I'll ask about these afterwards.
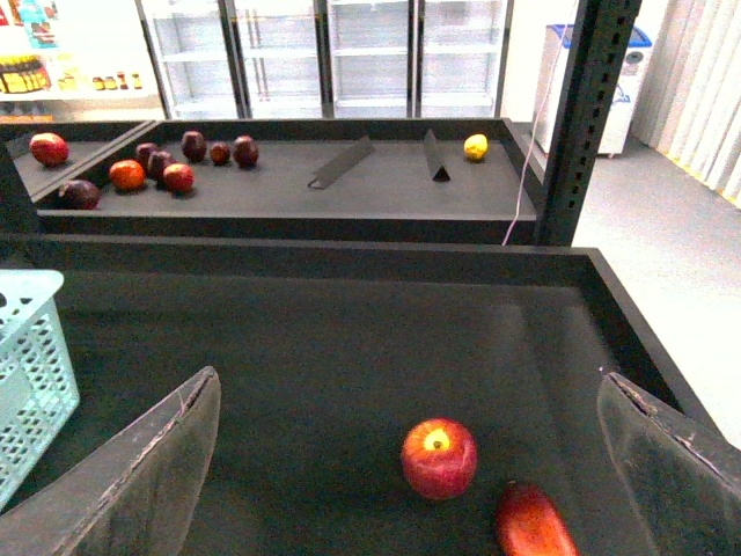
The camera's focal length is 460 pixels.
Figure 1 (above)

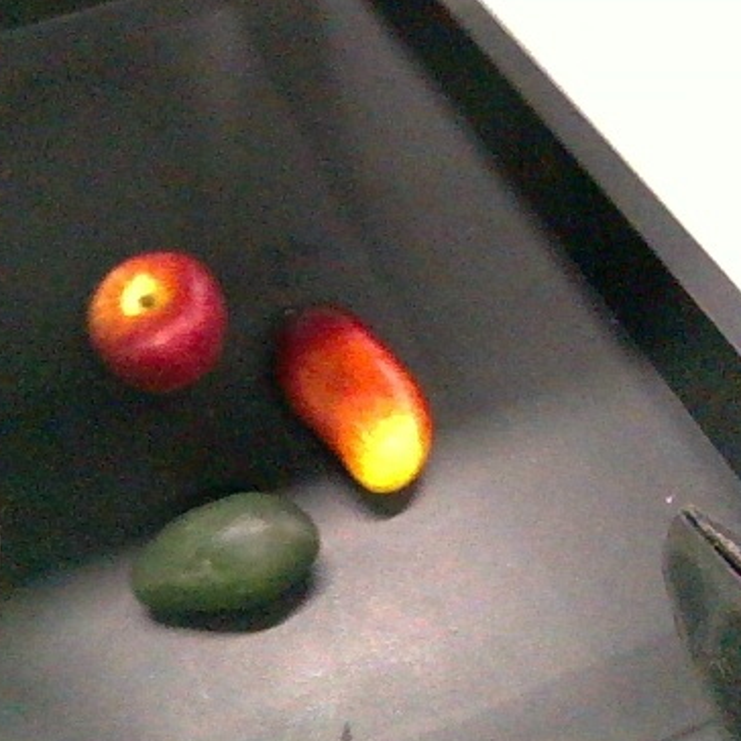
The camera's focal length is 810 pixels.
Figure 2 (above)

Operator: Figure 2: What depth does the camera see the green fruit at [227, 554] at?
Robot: 38.0cm
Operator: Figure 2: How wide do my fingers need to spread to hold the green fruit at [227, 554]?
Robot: 5.2cm
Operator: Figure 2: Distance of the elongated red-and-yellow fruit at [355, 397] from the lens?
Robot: 43.4cm
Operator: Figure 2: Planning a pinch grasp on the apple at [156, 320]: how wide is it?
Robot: 7.9cm
